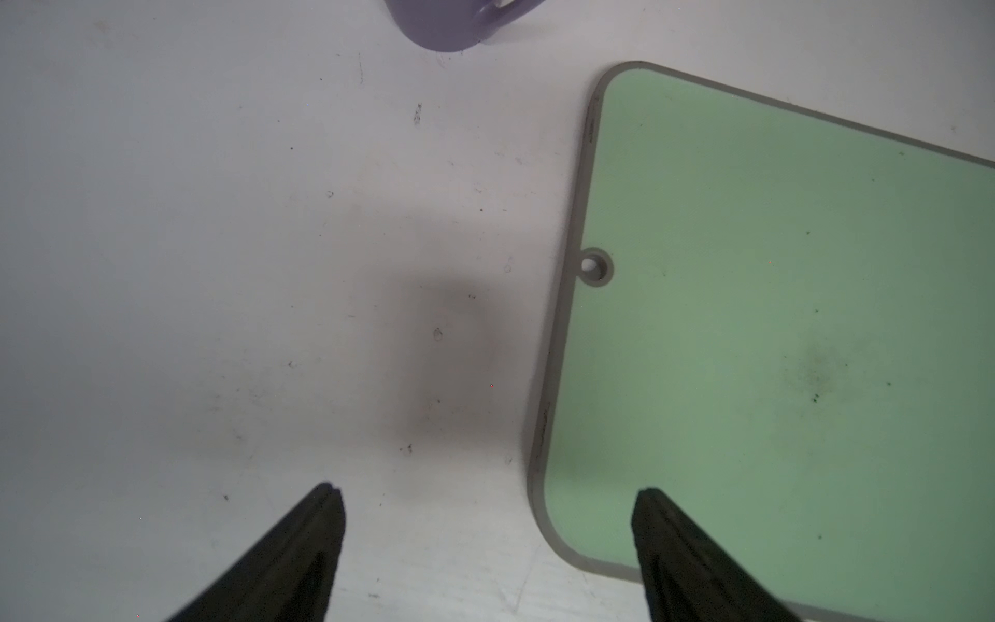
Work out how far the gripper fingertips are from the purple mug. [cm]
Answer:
roughly 20 centimetres
